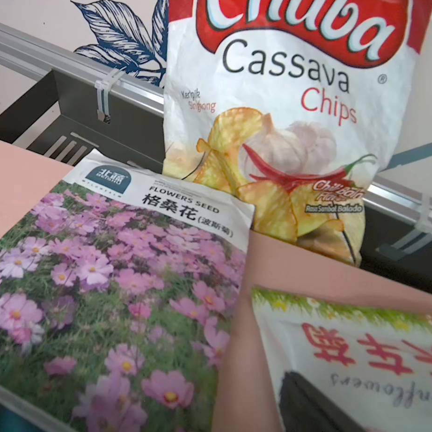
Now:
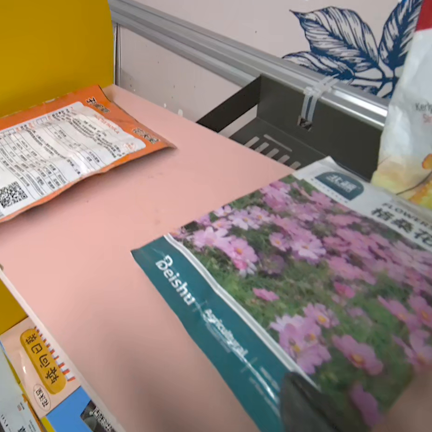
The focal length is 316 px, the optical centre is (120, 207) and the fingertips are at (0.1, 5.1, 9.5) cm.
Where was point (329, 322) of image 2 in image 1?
[135, 365]
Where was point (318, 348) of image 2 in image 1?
[132, 411]
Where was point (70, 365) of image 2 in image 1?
out of view
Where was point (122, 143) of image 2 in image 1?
out of view
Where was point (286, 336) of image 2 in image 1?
[95, 419]
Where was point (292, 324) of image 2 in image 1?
[98, 394]
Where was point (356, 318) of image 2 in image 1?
[158, 342]
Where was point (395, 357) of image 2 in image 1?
[200, 367]
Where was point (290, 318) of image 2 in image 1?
[95, 387]
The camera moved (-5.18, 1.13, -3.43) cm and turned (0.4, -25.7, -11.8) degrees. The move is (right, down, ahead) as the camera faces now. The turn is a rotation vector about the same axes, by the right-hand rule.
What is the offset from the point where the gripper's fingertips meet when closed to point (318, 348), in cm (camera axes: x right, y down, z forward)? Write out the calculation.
Same point in image 1: (132, 411)
Lens distortion: small
With the camera's turn undone = (132, 411) rotated by (-0.4, 25.7, 11.8) degrees = (236, 447)
Shift in y = 447 - 348 = 99 px
Pixels from centre = 447 - 207 = 240 px
Depth = (focal length * move down - pixels from centre * move ahead) / shift = (316 * 1.13 - 240 * (-3.43)) / 99 = (357.08 - (-823.2)) / 99 = 1180.28 / 99 = 11.9 cm
Right of the camera: about 7.5 cm
Down from the camera: about 5.0 cm
From the fingertips = (right, down, depth) - fingertips = (7.5, 5.0, 11.9) - (0.1, 5.1, 9.5) = (7.4, -0.1, 2.4) cm
Between the fingers? no
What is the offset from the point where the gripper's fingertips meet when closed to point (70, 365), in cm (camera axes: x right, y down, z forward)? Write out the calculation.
Same point in image 1: out of view, so can't triangulate
Depth: about 13.6 cm
Right of the camera: about -2.1 cm
Down from the camera: about 6.3 cm
From the fingertips = (right, down, depth) - fingertips = (-2.1, 6.3, 13.6) - (0.1, 5.1, 9.5) = (-2.2, 1.2, 4.1) cm
Between the fingers? no
